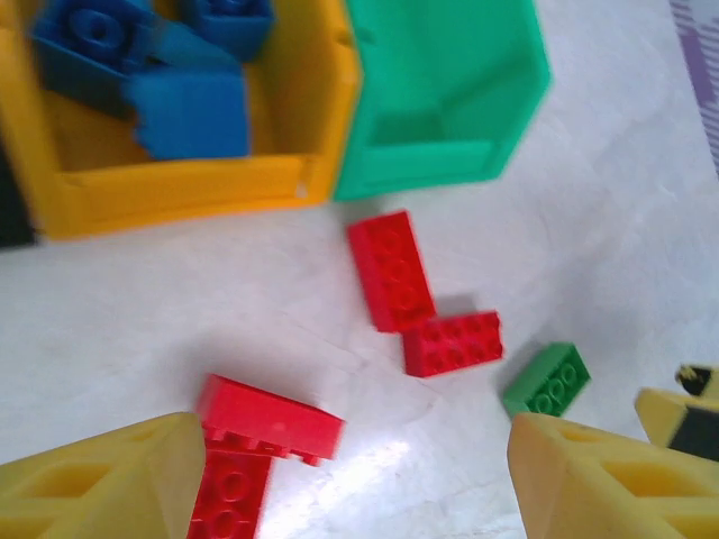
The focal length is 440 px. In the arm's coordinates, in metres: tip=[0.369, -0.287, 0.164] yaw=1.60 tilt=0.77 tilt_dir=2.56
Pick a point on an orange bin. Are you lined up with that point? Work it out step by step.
Orange bin: at (88, 180)
Spot straight below the gripper: (230, 388)
Gap right in the image ≈ -0.058 m
Gap up in the image ≈ 0.077 m
Image right, in the arm's axes = (cos(yaw), sin(yaw)) = (cos(1.60), sin(1.60)) = (-0.029, 1.000)
Image up, in the arm's axes = (-sin(yaw), cos(yaw)) = (-1.000, -0.029)
Move = gap right · image right + gap up · image up = -0.058 · (-0.029, 1.000) + 0.077 · (-1.000, -0.029) = (-0.075, -0.060) m
New position = tip + move = (0.369, -0.287) + (-0.075, -0.060) = (0.294, -0.347) m
Length of the move = √((-0.075)² + (-0.060)²) = 0.096 m
Lined up (within 0.02 m)? 0.096 ≥ 0.02, so no
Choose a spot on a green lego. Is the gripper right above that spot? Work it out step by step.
Green lego: at (555, 376)
Spot straight below the gripper: (230, 388)
Gap right in the image ≈ 0.225 m
Gap up in the image ≈ -0.008 m (as if seen from straight overhead; perspective puts the point's pixel above the landing spot)
Image right, in the arm's axes = (cos(yaw), sin(yaw)) = (cos(1.60), sin(1.60)) = (-0.029, 1.000)
Image up, in the arm's axes = (-sin(yaw), cos(yaw)) = (-1.000, -0.029)
Move = gap right · image right + gap up · image up = 0.225 · (-0.029, 1.000) + (-0.008) · (-1.000, -0.029) = (0.001, 0.225) m
New position = tip + move = (0.369, -0.287) + (0.001, 0.225) = (0.370, -0.062) m
Length of the move = √(0.001² + 0.225²) = 0.225 m
Lined up (within 0.02 m)? 0.225 ≥ 0.02, so no
